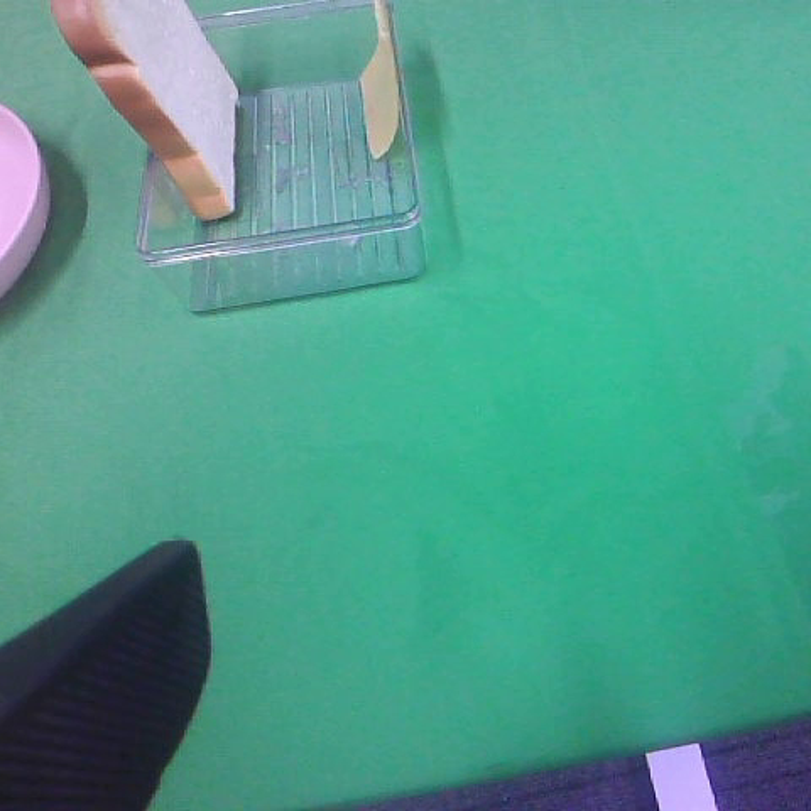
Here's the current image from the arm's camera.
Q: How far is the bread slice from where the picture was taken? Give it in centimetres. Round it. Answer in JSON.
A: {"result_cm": 39}
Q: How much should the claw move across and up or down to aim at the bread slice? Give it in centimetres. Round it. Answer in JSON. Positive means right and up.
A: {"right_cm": -16, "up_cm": 7}
